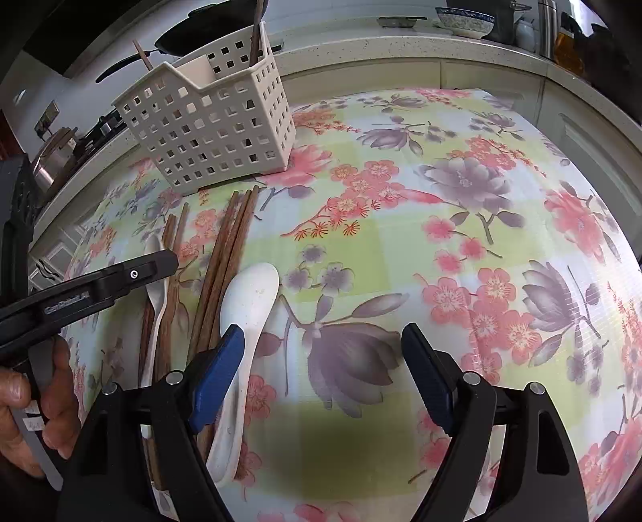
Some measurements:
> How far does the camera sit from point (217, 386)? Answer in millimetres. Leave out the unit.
77
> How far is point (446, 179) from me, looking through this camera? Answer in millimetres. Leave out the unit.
179
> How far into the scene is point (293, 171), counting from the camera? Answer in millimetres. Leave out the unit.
224
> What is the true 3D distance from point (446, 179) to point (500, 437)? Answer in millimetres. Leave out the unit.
189
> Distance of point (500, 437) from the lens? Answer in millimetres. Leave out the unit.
78
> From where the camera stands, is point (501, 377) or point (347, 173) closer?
point (501, 377)
